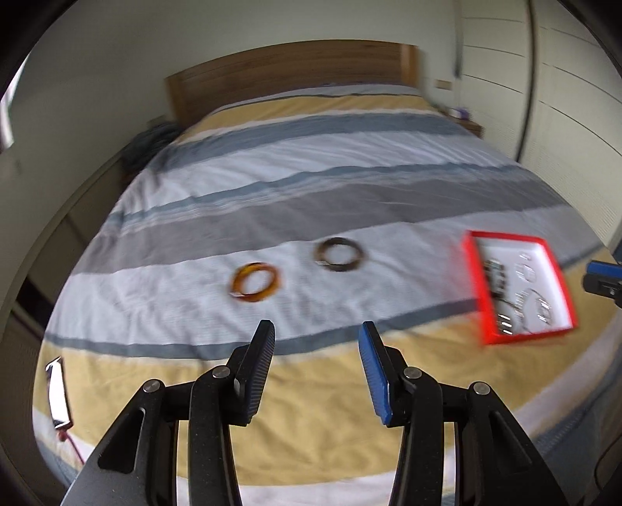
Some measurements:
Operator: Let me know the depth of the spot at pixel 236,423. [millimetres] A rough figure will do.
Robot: Roughly 60 mm.
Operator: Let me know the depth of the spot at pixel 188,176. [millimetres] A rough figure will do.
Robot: Roughly 717 mm.
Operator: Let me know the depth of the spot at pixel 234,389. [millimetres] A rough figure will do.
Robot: Roughly 70 mm.
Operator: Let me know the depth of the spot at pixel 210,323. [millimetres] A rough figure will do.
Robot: Roughly 326 mm.
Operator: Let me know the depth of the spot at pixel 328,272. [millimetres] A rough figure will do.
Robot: Roughly 372 mm.
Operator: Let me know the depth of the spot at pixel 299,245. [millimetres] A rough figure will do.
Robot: Roughly 418 mm.
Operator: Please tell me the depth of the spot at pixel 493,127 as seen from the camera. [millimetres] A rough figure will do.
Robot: Roughly 1238 mm.
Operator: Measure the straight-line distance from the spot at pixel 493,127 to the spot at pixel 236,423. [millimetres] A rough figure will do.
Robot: Roughly 2144 mm.
